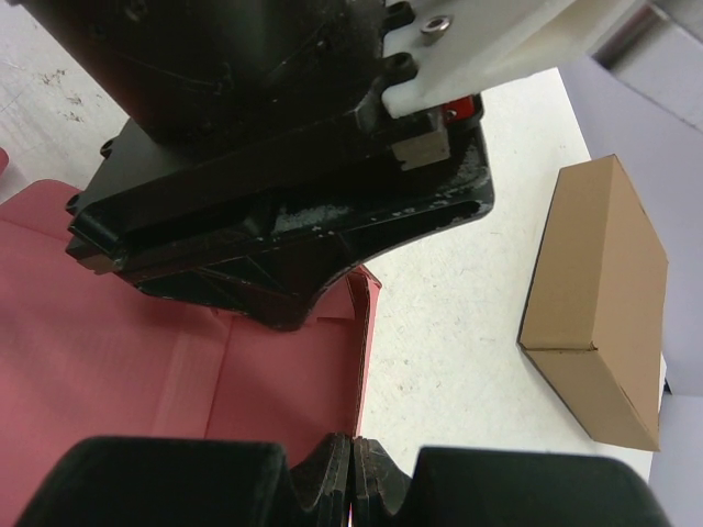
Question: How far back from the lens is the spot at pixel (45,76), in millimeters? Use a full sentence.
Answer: The estimated depth of the spot at pixel (45,76) from the camera is 168 mm.

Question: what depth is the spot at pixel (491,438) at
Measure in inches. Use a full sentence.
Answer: Measured from the camera, the spot at pixel (491,438) is 13.4 in away.

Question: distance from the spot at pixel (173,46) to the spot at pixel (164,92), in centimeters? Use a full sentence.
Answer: The distance from the spot at pixel (173,46) to the spot at pixel (164,92) is 1.0 cm.

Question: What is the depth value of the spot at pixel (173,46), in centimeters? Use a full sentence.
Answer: From where the picture was taken, the spot at pixel (173,46) is about 7.1 cm away.

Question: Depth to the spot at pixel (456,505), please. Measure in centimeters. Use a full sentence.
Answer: Along the camera's viewing axis, the spot at pixel (456,505) is 3.0 cm out.

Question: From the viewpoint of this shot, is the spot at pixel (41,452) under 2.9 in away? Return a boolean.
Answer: false

